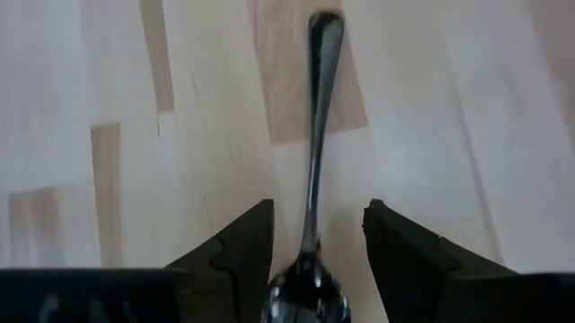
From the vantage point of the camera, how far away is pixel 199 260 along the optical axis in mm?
62

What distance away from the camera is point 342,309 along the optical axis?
119mm

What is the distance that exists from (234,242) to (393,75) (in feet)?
0.361

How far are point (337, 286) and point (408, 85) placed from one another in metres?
0.097

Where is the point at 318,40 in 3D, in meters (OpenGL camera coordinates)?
(0.013, 0.059, -0.138)

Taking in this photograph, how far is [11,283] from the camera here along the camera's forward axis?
0.113 ft

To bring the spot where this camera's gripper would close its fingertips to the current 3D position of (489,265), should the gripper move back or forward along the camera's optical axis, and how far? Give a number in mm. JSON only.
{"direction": "back", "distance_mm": 49}

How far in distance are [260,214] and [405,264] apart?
0.140 ft

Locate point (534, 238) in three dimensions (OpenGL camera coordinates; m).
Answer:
(0.105, -0.032, -0.124)

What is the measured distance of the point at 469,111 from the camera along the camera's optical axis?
0.438 ft

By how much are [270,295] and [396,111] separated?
9.9 centimetres

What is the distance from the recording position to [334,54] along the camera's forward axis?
0.456 feet

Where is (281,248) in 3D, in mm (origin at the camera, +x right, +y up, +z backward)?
(-4, -38, -130)

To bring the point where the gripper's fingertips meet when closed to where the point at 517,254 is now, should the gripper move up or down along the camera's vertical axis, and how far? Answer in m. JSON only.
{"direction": "down", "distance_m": 0.021}

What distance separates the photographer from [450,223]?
12.7 cm

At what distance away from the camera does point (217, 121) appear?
13.9cm

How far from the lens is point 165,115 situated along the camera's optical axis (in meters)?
0.141

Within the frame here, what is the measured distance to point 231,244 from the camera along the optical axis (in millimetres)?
70

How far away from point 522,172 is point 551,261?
0.128ft

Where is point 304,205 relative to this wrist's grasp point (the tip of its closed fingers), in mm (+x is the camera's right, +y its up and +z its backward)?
(-5, -1, -23)

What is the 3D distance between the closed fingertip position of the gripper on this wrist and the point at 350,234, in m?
0.029

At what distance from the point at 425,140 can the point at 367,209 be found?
0.055 meters
